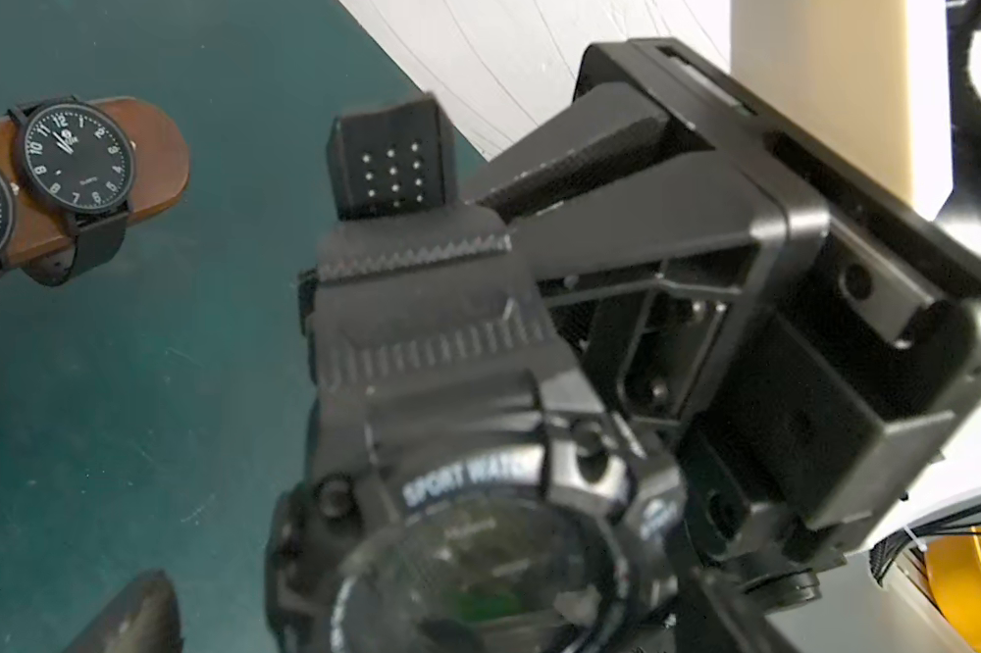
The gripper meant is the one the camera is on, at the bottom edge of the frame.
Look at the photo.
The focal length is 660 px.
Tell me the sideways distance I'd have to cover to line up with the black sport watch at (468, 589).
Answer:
0.5 centimeters right
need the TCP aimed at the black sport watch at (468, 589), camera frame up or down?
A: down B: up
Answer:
B
